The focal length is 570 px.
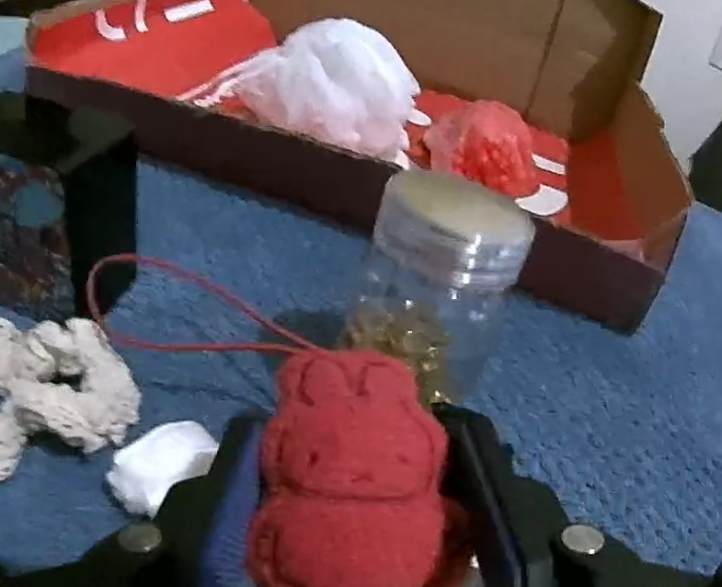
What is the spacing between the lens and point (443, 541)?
0.097m

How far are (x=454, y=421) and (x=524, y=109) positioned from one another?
0.395 metres

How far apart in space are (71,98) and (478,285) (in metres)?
0.252

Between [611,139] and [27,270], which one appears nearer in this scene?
[27,270]

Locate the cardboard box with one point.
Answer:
(588, 259)

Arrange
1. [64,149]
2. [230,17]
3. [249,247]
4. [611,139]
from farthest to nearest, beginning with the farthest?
[230,17]
[611,139]
[249,247]
[64,149]

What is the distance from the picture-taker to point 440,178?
0.151m

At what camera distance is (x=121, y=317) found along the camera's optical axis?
0.188 m

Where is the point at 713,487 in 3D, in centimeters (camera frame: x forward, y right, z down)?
(17.7, 13.5, 7.5)

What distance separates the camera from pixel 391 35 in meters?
0.448

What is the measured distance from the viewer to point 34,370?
0.139 metres

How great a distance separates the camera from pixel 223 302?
0.675ft

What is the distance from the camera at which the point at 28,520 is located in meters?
0.121

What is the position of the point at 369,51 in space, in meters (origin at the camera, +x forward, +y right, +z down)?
(0.274, 0.004, -0.126)

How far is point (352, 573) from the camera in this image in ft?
0.293

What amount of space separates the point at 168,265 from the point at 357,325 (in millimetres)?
96

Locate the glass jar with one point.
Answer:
(450,278)

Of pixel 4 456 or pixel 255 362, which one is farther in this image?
pixel 255 362

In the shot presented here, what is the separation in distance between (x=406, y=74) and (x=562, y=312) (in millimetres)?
153

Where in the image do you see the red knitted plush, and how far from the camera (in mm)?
[349, 480], 99 mm
